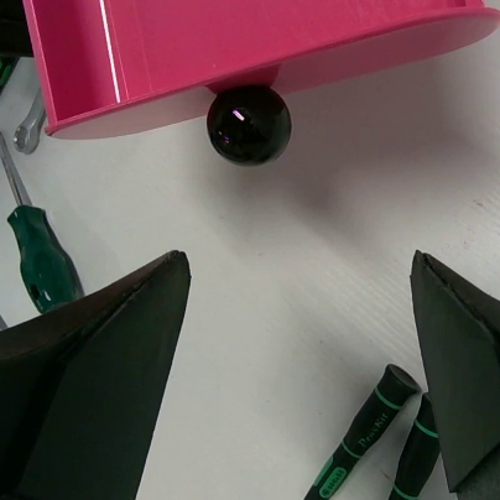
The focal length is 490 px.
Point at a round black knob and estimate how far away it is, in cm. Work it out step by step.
Location: (249, 121)
Opposite edges: (209, 130), (290, 120)
Apparent span = sqrt((290 - 209)^2 + (130 - 120)^2) = 82 px
Physical span ≈ 2.8 cm
Distance = focal length * physical span / apparent span = 490 * 2.8 / 82 = 16.7 cm
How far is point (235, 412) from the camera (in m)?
0.292
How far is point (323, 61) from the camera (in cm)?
15.5
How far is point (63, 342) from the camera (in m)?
0.079
